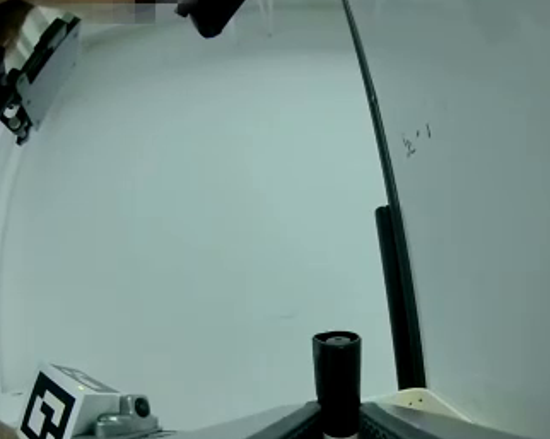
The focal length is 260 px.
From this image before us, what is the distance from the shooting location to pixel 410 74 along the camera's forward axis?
6.79 inches

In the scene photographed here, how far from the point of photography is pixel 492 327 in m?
0.09

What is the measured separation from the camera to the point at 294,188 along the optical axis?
1465mm

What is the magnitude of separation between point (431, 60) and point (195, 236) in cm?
138.9

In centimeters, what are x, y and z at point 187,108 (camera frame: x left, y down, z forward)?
(60.0, -74.5, 174.5)

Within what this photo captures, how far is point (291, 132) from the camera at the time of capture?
160.6 centimetres

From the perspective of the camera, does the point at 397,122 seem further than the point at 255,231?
No

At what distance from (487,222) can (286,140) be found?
1.56m

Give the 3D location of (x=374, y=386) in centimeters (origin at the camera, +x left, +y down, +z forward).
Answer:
(-48.3, 85.0, 106.8)

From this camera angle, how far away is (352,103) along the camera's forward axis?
1678 mm

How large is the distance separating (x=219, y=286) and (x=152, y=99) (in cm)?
141.6

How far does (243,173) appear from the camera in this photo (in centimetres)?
152.3

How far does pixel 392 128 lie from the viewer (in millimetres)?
223

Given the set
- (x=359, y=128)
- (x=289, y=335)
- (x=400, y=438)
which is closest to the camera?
(x=400, y=438)

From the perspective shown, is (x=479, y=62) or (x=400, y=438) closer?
(x=400, y=438)

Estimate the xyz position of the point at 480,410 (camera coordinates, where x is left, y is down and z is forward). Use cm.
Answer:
(-11.0, 10.4, 8.8)

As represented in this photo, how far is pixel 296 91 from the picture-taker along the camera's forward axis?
1.73 meters

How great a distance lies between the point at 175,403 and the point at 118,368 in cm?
37.6

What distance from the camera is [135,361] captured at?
1222 millimetres

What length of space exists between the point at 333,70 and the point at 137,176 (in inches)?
59.03

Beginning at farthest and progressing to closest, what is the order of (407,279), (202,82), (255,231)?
(202,82) > (255,231) > (407,279)

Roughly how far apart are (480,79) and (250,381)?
1372mm

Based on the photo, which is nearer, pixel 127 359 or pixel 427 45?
pixel 427 45
